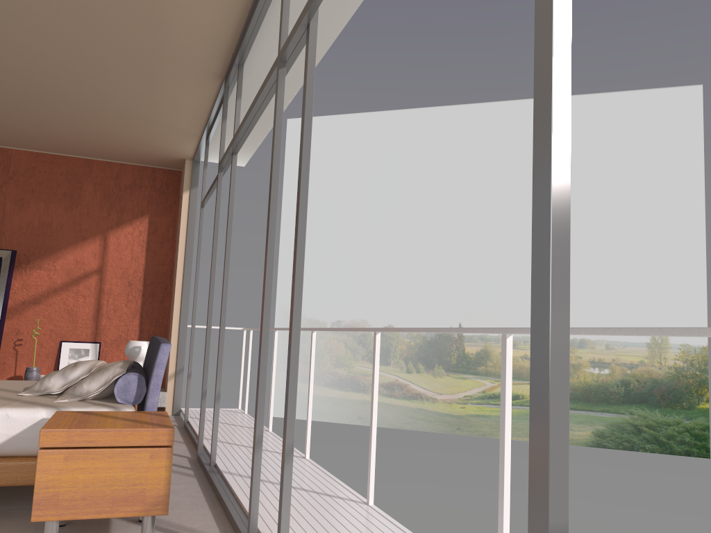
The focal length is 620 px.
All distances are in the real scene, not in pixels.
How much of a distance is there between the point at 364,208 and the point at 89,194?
17709mm

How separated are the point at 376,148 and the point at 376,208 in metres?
2.50

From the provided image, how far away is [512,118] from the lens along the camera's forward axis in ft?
77.2

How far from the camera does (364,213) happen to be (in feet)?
82.2

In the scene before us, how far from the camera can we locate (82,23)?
4.40 m

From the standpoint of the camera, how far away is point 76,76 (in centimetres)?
534

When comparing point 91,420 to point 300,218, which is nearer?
point 300,218

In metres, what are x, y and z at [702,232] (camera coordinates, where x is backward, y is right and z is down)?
(-20.89, 11.76, -1.17)

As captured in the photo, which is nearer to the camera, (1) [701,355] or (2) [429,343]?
(1) [701,355]

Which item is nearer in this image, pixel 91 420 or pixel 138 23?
pixel 91 420

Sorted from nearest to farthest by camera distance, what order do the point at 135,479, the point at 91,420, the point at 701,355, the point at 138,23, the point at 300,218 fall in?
the point at 300,218 → the point at 135,479 → the point at 91,420 → the point at 138,23 → the point at 701,355

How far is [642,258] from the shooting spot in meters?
21.4

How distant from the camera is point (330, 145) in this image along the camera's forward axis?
25965mm

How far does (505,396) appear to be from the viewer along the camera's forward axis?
92.3 inches

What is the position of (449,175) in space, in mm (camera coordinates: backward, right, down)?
(-24069, 3678, -3569)

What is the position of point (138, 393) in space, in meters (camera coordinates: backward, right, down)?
(-3.65, -1.29, 0.76)

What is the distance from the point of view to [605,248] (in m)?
21.8

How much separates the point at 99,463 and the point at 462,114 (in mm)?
23181

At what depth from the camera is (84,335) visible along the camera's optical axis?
7.67 metres

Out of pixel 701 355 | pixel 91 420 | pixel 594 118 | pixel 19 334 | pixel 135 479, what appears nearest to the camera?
pixel 135 479

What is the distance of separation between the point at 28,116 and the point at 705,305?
20.9 m

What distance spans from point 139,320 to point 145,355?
8.94 ft

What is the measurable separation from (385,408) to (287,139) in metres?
12.1
